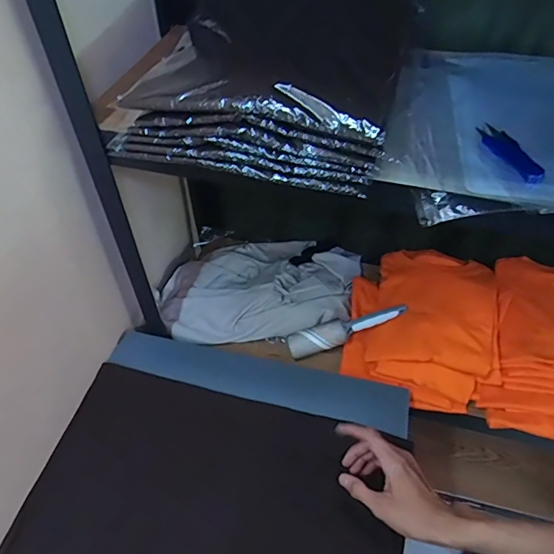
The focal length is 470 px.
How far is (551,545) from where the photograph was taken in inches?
19.41

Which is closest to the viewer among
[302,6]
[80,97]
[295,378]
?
[80,97]

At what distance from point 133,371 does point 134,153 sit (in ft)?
1.382

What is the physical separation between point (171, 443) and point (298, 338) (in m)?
0.285

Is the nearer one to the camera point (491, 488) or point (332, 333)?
point (332, 333)

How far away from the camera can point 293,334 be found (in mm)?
854

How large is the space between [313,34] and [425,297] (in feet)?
1.563

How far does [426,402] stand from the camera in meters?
0.798

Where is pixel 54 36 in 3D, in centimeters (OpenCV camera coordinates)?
(-22.1, -23.8, 46.4)

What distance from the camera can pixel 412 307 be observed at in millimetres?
852

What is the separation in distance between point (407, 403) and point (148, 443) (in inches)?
17.45

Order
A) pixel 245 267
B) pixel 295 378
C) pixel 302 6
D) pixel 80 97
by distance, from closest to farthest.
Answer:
pixel 80 97 → pixel 302 6 → pixel 295 378 → pixel 245 267

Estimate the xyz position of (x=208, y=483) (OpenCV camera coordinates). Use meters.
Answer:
(-0.119, 0.358, 0.818)

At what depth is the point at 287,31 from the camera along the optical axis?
0.735 meters

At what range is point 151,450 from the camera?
810 mm

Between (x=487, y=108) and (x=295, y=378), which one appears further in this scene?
(x=295, y=378)

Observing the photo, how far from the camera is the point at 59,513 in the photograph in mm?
719

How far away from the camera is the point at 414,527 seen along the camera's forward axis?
543mm

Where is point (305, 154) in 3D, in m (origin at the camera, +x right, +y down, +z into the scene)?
(0.027, -0.118, 0.450)

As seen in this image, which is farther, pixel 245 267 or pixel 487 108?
pixel 245 267

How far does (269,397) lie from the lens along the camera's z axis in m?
0.766

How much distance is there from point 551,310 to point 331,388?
40.6cm

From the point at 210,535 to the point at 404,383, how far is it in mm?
413
